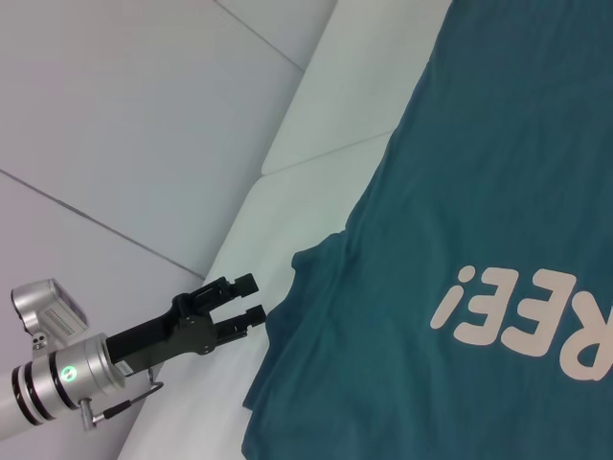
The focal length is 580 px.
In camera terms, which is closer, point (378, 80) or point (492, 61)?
point (492, 61)

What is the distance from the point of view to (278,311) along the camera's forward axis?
60.5 cm

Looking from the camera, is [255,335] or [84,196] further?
[84,196]

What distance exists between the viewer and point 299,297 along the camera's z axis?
59.0 cm

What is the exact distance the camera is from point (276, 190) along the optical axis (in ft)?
2.635

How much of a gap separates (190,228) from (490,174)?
0.541 metres

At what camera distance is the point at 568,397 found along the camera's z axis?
0.305 m

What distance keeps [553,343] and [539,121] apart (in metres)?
0.179

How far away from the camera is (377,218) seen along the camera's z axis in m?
0.541

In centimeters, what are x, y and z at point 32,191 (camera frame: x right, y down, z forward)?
(-36.8, -5.5, 76.9)

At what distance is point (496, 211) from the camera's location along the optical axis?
41.9 centimetres

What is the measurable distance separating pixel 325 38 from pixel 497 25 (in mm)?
470

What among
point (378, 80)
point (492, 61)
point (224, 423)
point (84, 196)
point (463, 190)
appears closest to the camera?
point (463, 190)

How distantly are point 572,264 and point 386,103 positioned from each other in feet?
1.167

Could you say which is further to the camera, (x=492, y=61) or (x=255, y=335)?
(x=255, y=335)

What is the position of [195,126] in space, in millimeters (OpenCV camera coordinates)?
(-175, -159, 873)

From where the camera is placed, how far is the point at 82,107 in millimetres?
791

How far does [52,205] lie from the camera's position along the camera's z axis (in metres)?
0.783

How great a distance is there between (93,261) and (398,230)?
492mm

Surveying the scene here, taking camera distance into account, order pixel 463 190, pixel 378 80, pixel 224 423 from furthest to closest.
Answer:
pixel 378 80 > pixel 224 423 > pixel 463 190

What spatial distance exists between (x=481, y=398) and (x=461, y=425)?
0.021m

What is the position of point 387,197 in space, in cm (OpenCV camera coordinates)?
(7.1, -3.3, 54.5)

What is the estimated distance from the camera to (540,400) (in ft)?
1.042
